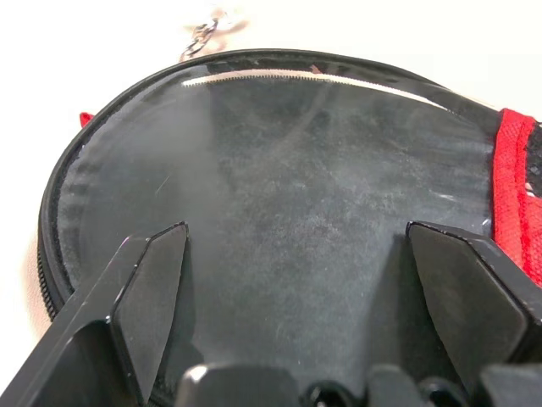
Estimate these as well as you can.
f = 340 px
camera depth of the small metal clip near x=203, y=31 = 20.8 cm
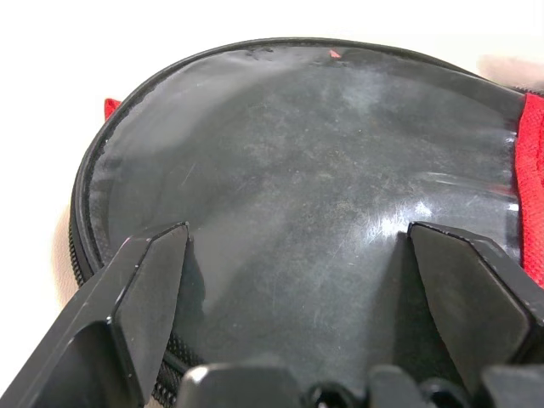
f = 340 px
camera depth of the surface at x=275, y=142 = 13.9 cm
